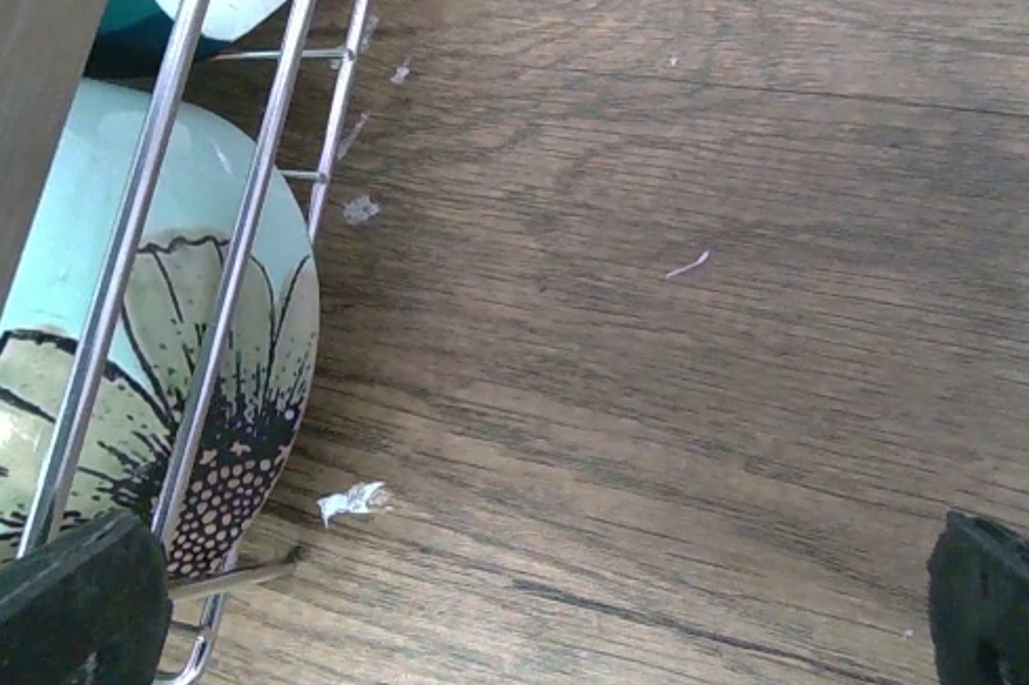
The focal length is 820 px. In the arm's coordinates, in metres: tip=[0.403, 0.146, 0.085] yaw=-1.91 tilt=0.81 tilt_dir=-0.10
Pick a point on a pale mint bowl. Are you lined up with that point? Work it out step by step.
Pale mint bowl: pixel (127, 414)
Spot straight below the gripper: (633, 565)
Gap right in the picture: about -0.069 m
Gap up in the picture: about 0.022 m
Picture right, in the arm's axes = (cos(yaw), sin(yaw)) = (cos(-1.91), sin(-1.91)) = (-0.333, -0.943)
Picture up, in the arm's axes = (-sin(yaw), cos(yaw)) = (0.943, -0.333)
Move = gap right * picture right + gap up * picture up = -0.069 * (-0.333, -0.943) + 0.022 * (0.943, -0.333) = (0.044, 0.058) m
Target = tip + move = (0.403, 0.146) + (0.044, 0.058) = (0.447, 0.204) m
Length of the move = sqrt(0.044^2 + 0.058^2) = 0.073 m
Lined up (within 0.02 m)? 0.073 >= 0.02, so no
